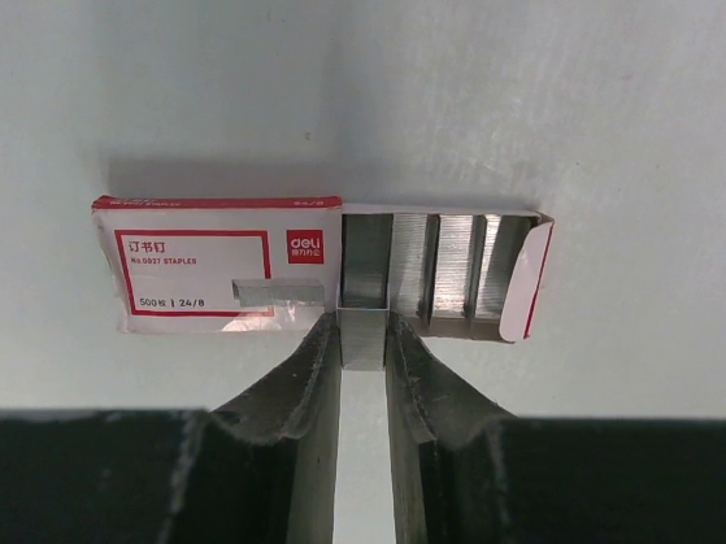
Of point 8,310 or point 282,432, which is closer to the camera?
point 282,432

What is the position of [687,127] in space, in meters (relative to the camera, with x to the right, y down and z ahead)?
(0.088, -0.039, 0.135)

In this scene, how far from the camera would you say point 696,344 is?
16.2cm

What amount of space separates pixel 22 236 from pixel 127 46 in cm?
6.8

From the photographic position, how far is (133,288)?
0.148 m

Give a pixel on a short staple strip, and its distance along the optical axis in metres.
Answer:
(363, 342), 0.142 metres

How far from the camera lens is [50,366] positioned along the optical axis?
0.572 feet

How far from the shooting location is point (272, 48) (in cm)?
13.0

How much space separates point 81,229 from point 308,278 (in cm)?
7.2

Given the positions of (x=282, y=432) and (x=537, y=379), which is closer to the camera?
(x=282, y=432)

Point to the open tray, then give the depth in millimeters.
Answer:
(447, 264), 148 millimeters

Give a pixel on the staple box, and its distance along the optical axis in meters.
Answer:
(213, 264), 0.143 meters

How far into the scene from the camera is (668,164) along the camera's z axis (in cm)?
13.9

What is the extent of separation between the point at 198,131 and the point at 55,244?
0.060 metres

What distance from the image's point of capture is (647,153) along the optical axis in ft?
0.453

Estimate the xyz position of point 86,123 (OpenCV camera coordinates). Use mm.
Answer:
(-77, -41, 140)

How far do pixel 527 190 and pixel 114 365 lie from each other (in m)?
0.146

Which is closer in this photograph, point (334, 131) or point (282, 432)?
point (282, 432)

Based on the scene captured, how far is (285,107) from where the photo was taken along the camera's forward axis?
0.447 feet

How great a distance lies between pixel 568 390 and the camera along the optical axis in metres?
0.171
